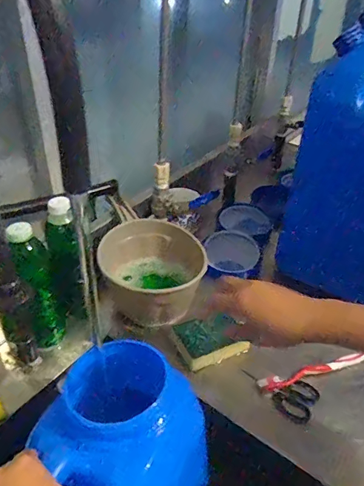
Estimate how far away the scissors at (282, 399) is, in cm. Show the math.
Edge pixels: (243, 370), (312, 416)
True span across the line of sight ≈ 11.8 cm
Span in pixels = √((312 − 243)² + (416 − 370)²) = 83 px
Focal length ≈ 410 px
Distance = focal length × true span / span in pixels = 410 × 11.8 / 83 = 58.3 cm
